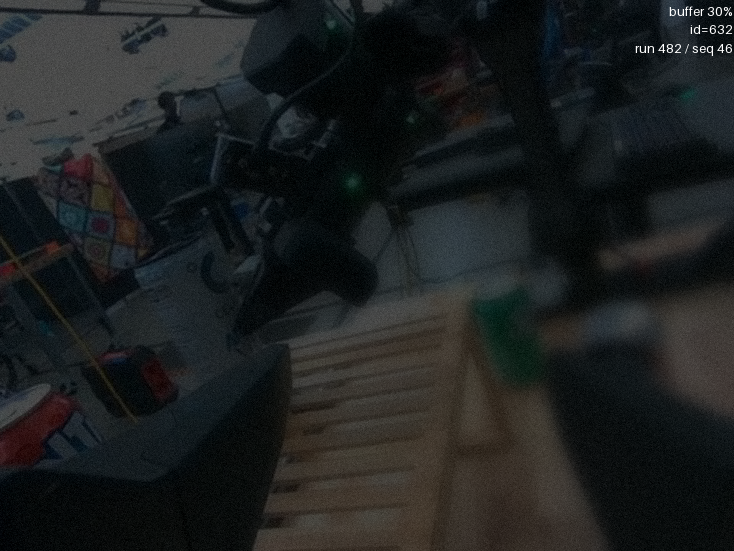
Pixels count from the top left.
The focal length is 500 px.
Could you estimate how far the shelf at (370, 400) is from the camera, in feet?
1.2 ft.
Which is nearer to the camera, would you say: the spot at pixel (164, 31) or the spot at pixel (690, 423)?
The spot at pixel (690, 423).
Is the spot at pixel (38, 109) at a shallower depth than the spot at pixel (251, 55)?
No.
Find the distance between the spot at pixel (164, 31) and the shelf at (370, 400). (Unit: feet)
18.5 ft.
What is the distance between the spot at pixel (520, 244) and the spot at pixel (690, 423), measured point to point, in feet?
10.1 ft.
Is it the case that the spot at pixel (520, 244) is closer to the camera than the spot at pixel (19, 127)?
Yes.
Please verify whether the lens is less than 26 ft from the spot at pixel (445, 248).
Yes.
